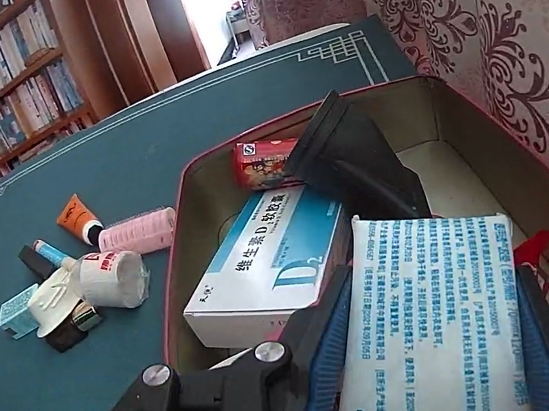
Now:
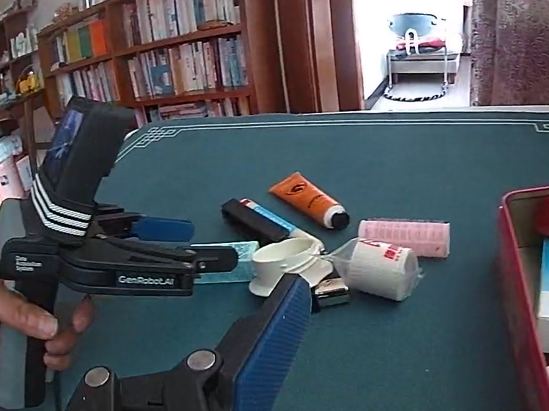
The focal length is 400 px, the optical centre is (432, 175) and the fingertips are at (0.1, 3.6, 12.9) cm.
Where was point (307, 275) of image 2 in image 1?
[61, 306]
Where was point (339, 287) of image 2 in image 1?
[88, 309]
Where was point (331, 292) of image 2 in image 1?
[84, 316]
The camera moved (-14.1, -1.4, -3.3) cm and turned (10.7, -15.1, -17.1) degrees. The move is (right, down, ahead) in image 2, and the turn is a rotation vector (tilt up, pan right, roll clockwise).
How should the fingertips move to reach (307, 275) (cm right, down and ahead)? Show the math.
Same point in image 1: (61, 306)
Lens distortion: too large to triangulate
Depth: about 26.0 cm
Right of the camera: about -8.6 cm
Down from the camera: about 6.9 cm
From the fingertips = (right, down, depth) - fingertips = (-8.6, 6.9, 26.0) - (0.1, 3.6, 12.9) = (-8.7, 3.3, 13.1) cm
Between the fingers? no
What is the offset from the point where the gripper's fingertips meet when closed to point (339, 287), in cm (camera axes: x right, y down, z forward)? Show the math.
Same point in image 1: (88, 309)
Lens distortion: too large to triangulate
Depth: about 26.4 cm
Right of the camera: about -6.5 cm
Down from the camera: about 7.8 cm
From the fingertips = (right, down, depth) - fingertips = (-6.5, 7.8, 26.4) - (0.1, 3.6, 12.9) = (-6.6, 4.2, 13.5) cm
Between the fingers? no
